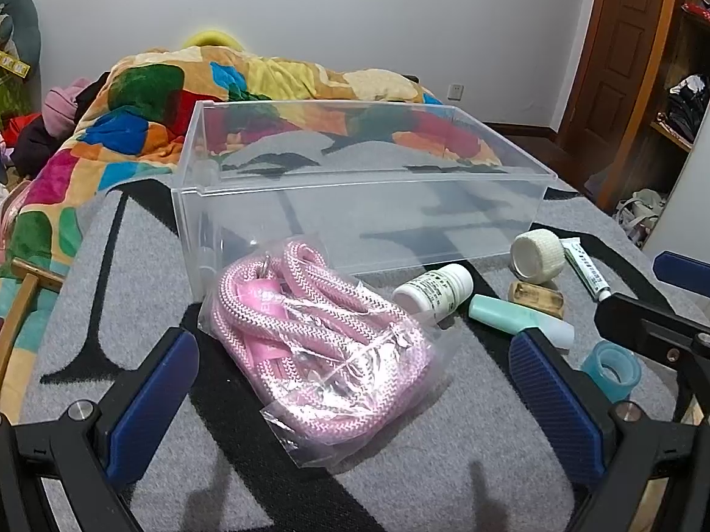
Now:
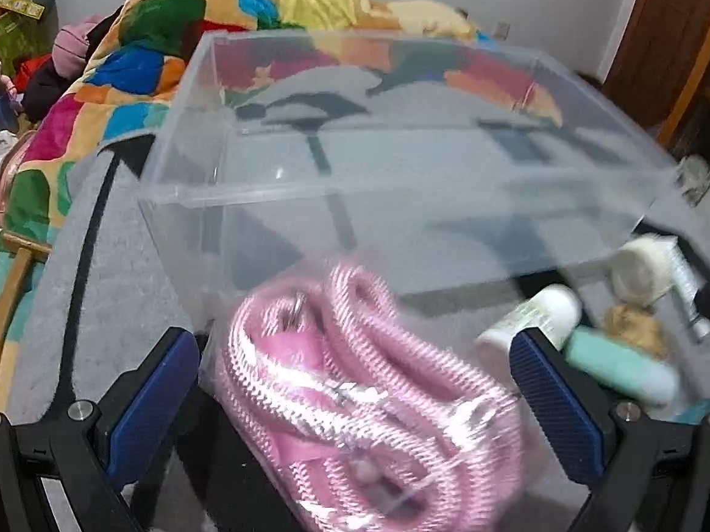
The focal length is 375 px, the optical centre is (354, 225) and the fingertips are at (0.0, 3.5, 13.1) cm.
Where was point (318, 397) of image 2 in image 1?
[278, 313]
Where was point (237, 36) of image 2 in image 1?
[218, 104]
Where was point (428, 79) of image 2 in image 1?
[376, 139]
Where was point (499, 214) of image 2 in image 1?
[418, 225]
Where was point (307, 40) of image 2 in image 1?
[273, 109]
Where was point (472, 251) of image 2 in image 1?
[395, 251]
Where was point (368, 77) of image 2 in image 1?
[325, 140]
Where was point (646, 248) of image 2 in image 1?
[533, 234]
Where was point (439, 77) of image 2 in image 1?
[387, 137]
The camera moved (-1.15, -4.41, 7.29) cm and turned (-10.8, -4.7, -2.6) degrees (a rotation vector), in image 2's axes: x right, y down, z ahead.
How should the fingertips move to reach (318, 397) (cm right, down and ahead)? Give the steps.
Same point in image 1: (278, 313)
Lens distortion: small
Corrected for the turn = (278, 313) rotated by (10.8, 4.7, 2.6) degrees = (309, 237)
Parallax in y = 237 - 397 = -160 px
Pixels from centre = 237 - 225 = 12 px
Depth = (focal length · move down - pixels from centre · move ahead) / parallax = (375 · (-4.41) - 12 · 7.29) / (-160) = (-1653.75 - 87.48) / (-160) = -1741.23 / (-160) = 10.9 cm
Right of the camera ≈ -1.1 cm
Down from the camera ≈ 5.5 cm
From the fingertips = (right, down, depth) - fingertips = (-1.1, 5.5, 10.9) - (0.0, 3.5, 13.1) = (-1.1, 2.0, -2.2) cm
Between the fingers? maybe
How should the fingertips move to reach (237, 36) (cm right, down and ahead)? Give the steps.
Same point in image 1: (218, 104)
Lens distortion: too large to triangulate
Estimated depth ≈ 20.6 cm
Right of the camera ≈ -7.4 cm
Down from the camera ≈ -11.8 cm
From the fingertips = (right, down, depth) - fingertips = (-7.4, -11.8, 20.6) - (0.0, 3.5, 13.1) = (-7.4, -15.3, 7.5) cm
Between the fingers? no
